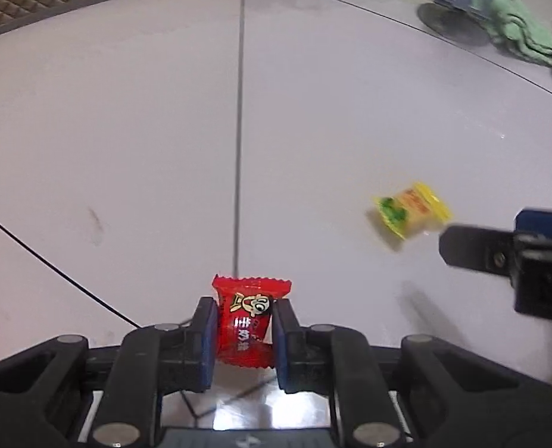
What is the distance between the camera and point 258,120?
About 30.0 centimetres

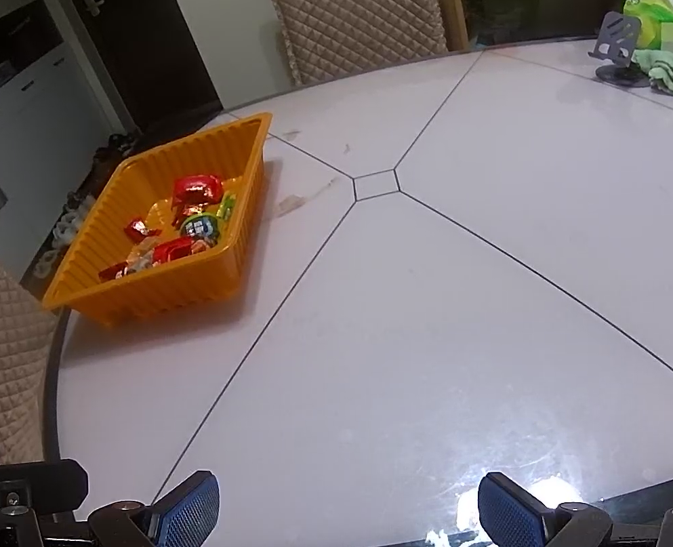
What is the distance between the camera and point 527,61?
About 70.6 centimetres

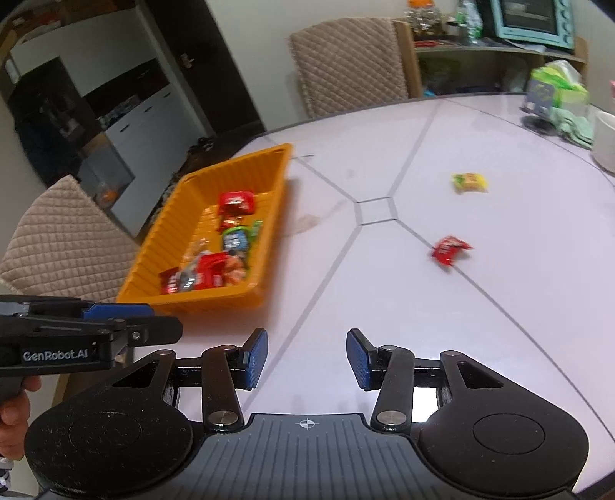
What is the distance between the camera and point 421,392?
About 20.0 centimetres

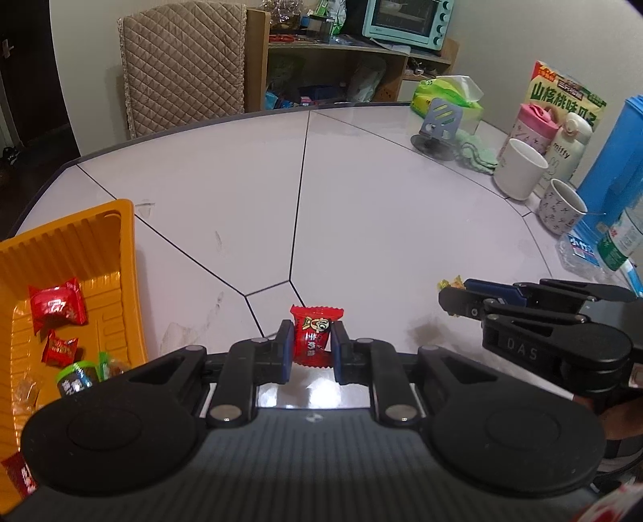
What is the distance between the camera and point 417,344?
About 25.4 centimetres

